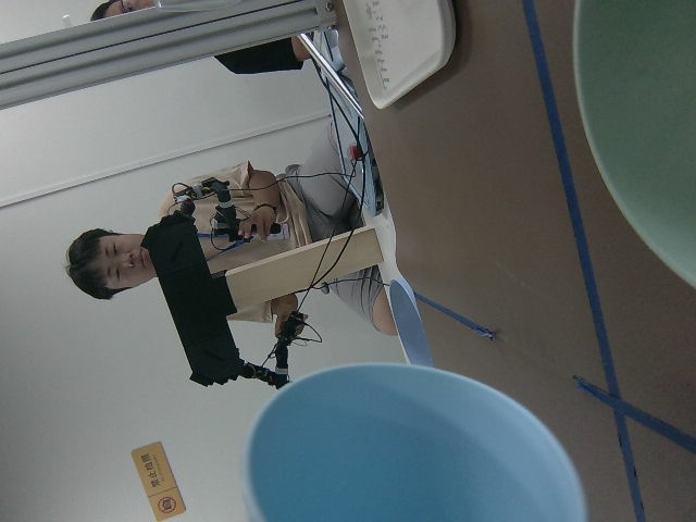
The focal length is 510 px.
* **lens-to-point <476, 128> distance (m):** 0.375
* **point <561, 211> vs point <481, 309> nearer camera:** point <561, 211>
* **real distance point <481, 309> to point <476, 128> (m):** 0.180
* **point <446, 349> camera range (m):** 0.635
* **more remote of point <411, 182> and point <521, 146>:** point <411, 182>
